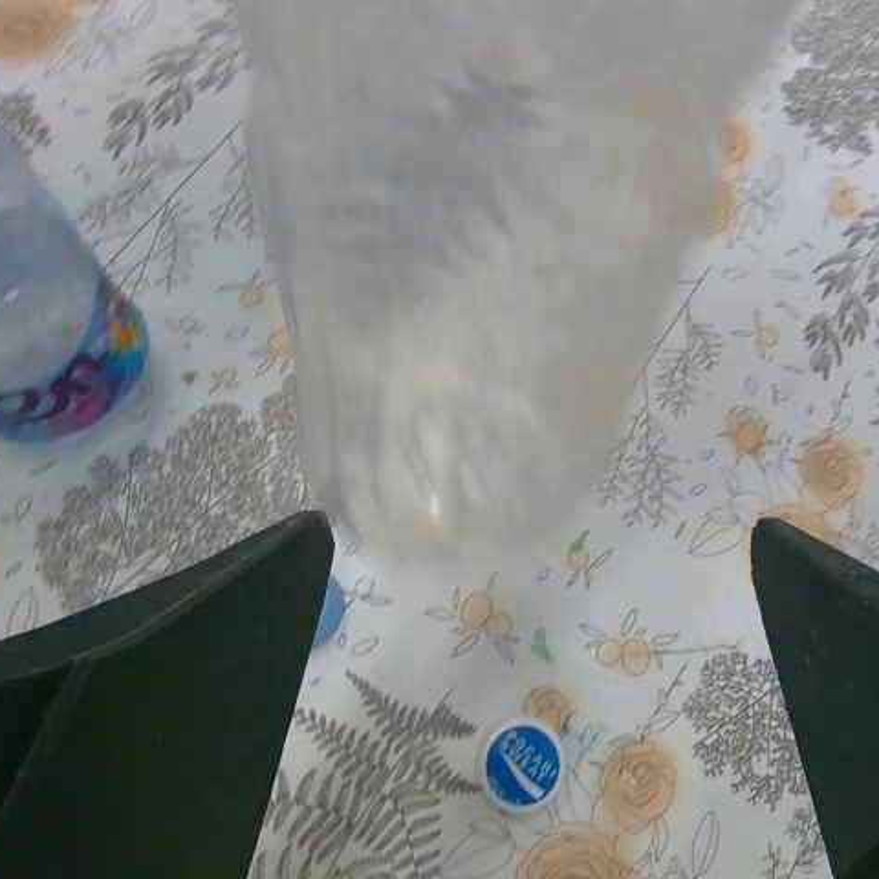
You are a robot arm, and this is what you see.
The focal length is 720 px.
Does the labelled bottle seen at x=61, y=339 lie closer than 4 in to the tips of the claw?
nope
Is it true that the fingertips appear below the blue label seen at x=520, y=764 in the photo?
nope
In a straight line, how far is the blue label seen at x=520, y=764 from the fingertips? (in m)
0.121 m
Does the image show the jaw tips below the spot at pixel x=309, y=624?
nope
